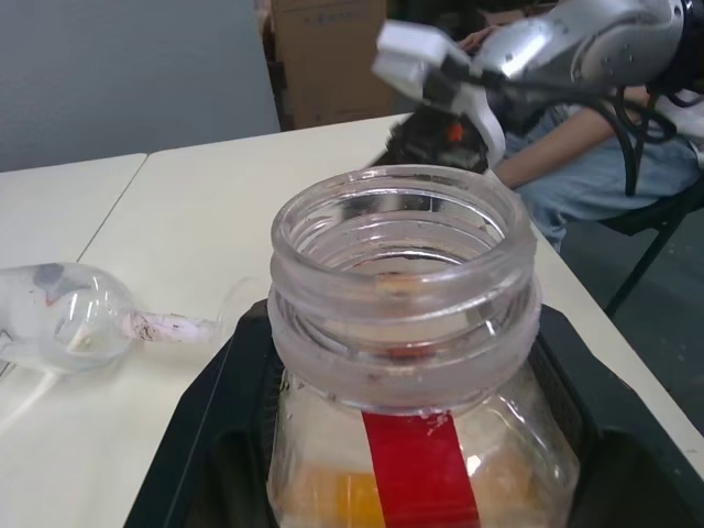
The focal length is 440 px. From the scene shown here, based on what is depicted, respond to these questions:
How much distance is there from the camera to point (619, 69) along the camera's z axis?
0.266m

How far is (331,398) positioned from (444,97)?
21.1 cm

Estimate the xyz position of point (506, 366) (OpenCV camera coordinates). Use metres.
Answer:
(0.022, 0.015, 0.063)

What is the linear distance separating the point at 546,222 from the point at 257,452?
3.142ft

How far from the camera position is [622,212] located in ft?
2.927

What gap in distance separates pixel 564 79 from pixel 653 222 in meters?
0.864

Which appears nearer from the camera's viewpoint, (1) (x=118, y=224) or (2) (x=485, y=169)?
(2) (x=485, y=169)

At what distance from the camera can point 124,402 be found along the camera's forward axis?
0.243 m

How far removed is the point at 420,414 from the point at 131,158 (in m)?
0.583

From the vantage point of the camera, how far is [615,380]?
66 mm

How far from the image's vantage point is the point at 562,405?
6.5 cm

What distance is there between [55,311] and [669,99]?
16.38 inches

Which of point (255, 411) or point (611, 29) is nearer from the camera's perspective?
point (255, 411)

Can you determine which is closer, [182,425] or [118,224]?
[182,425]

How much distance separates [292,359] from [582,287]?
0.254m

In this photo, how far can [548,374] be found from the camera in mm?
68

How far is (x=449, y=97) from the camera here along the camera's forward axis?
0.236m

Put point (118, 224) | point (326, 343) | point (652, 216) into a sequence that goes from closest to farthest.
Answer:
point (326, 343) < point (118, 224) < point (652, 216)

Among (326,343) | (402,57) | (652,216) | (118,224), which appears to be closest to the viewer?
(326,343)

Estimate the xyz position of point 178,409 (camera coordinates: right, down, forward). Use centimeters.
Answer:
(-2.6, 2.1, 6.5)

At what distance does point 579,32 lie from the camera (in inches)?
10.02

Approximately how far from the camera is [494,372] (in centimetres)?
6.3

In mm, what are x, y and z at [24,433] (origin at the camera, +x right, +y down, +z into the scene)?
(-177, 90, 234)
